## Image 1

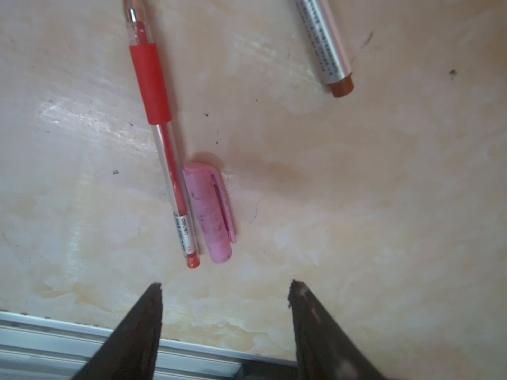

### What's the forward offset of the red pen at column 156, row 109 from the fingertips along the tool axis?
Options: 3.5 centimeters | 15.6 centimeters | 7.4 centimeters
3.5 centimeters

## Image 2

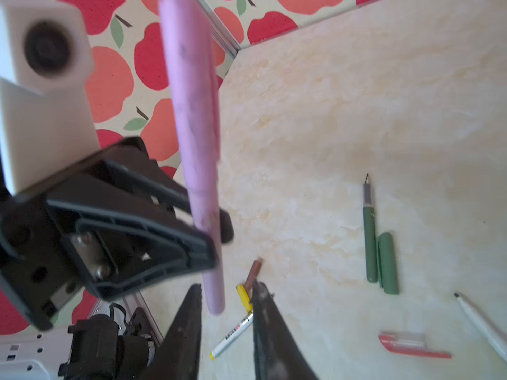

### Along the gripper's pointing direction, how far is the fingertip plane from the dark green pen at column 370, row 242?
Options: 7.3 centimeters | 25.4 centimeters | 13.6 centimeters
13.6 centimeters

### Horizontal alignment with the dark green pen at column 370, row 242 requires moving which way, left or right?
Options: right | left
right

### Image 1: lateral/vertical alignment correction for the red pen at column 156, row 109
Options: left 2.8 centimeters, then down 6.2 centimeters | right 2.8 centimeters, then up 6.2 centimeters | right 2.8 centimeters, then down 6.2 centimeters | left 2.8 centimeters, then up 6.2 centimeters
left 2.8 centimeters, then up 6.2 centimeters

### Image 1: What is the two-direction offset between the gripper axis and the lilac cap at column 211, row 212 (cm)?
left 0.6 centimeters, then up 1.1 centimeters

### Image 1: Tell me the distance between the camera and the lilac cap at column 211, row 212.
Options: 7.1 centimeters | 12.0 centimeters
12.0 centimeters

